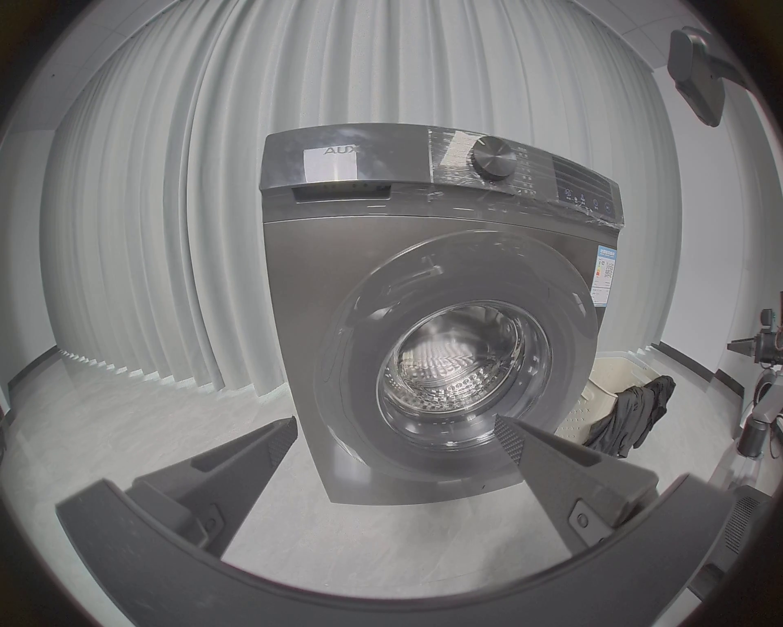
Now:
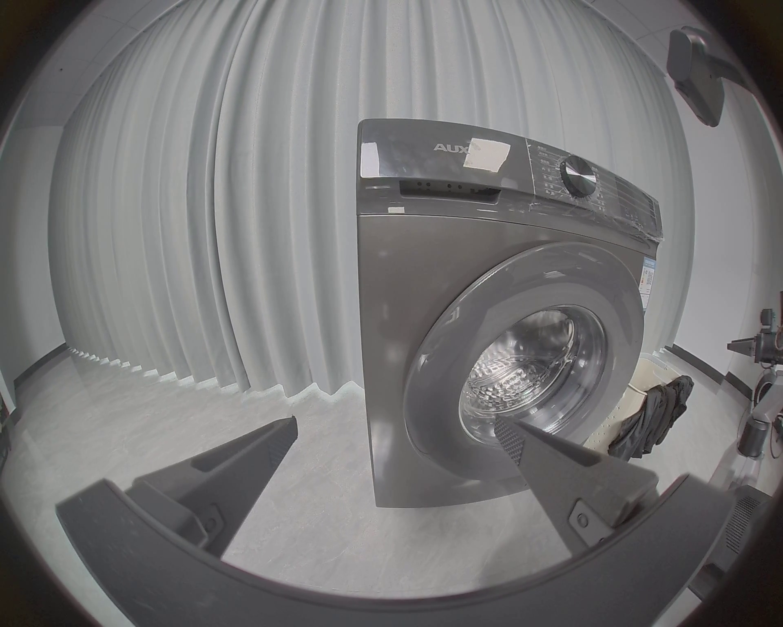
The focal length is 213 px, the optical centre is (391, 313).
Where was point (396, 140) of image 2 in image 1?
[291, 150]
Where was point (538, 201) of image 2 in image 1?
[438, 190]
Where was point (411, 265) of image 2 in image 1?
[310, 265]
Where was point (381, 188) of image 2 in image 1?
[278, 197]
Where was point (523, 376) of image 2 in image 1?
[474, 376]
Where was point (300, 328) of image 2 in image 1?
[269, 328]
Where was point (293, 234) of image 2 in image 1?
[259, 237]
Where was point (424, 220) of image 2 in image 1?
[317, 222]
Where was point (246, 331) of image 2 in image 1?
[218, 331]
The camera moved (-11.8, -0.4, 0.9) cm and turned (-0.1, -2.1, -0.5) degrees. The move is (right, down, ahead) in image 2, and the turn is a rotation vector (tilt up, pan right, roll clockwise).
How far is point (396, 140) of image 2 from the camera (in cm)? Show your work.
Match in image 1: (291, 150)
Lens distortion: too large to triangulate
Depth by eye ≈ 20.1 cm
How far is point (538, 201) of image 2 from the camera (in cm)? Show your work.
Match in image 1: (438, 190)
Lens distortion: too large to triangulate
Depth by eye ≈ 21.5 cm
